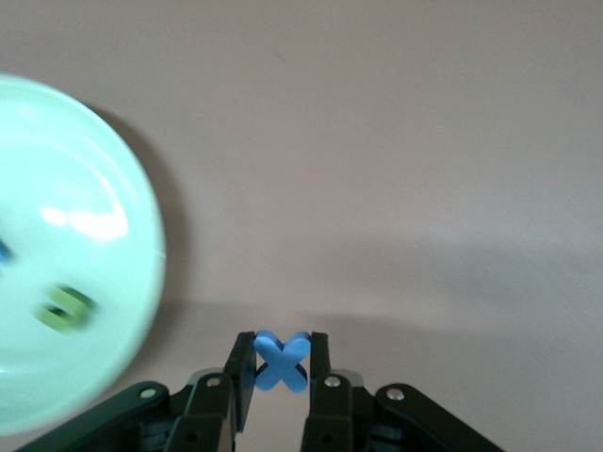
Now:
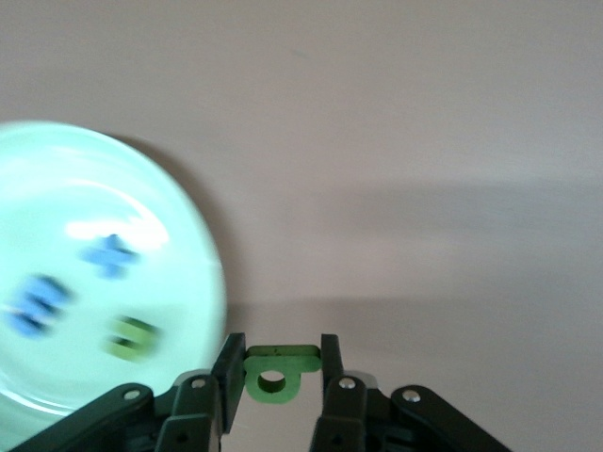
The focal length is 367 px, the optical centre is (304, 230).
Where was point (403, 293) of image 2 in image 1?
[346, 306]
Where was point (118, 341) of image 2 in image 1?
[51, 309]
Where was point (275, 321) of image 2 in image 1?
[215, 315]
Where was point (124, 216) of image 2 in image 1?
[85, 185]
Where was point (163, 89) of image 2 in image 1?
[148, 73]
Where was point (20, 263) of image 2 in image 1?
out of view
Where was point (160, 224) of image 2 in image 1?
[118, 199]
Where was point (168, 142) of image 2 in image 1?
[142, 123]
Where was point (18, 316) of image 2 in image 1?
out of view
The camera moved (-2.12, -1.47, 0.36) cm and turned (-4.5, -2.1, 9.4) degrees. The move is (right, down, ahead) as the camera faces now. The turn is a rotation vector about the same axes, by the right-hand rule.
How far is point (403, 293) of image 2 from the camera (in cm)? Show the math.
Same point in image 1: (346, 306)
Lens distortion: small
Without the rotation = (346, 306) rotated by (4.5, 2.1, -9.4) degrees = (368, 268)
Shift in x = 368 - 403 = -35 px
Pixels from centre = 368 - 304 = 64 px
Depth = (focal length × move right - pixels from centre × move ahead) / shift = (367 × (-2.12) - 64 × 0.36) / (-35) = (-778.04 - 23.04) / (-35) = -801.08 / (-35) = 22.9 cm
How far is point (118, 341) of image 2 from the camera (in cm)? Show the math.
Same point in image 1: (51, 309)
Lens distortion: small
Without the rotation = (51, 309) rotated by (4.5, 2.1, -9.4) degrees = (88, 315)
Shift in x = 88 - 118 = -30 px
Pixels from centre = 88 - 304 = -216 px
Depth = (focal length × move right - pixels from centre × move ahead) / shift = (367 × (-2.12) - (-216) × 0.36) / (-30) = (-778.04 - (-77.76)) / (-30) = -700.28 / (-30) = 23.3 cm
